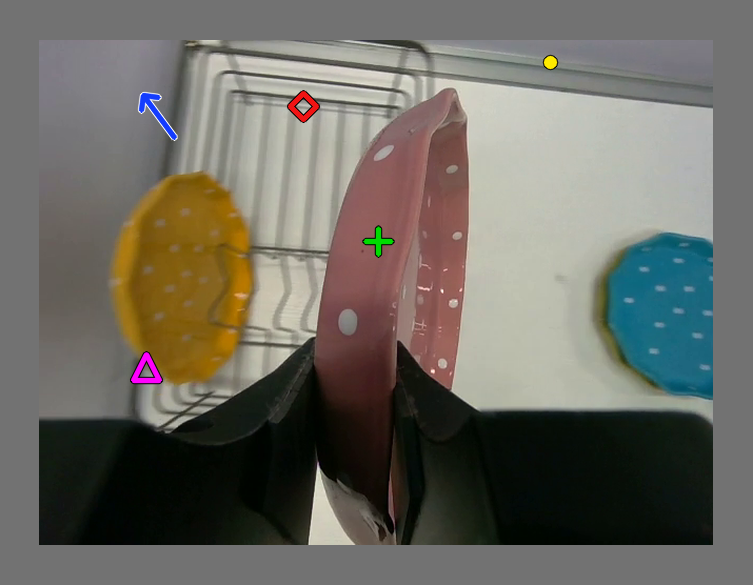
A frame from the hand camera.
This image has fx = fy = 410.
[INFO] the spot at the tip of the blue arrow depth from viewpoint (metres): 0.427
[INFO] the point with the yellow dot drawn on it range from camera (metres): 0.545
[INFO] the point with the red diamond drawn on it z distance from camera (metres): 0.523
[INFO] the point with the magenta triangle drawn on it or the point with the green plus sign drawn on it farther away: point with the magenta triangle drawn on it
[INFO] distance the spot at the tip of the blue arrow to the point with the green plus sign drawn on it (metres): 0.448
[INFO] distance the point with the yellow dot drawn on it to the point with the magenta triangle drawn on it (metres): 0.644
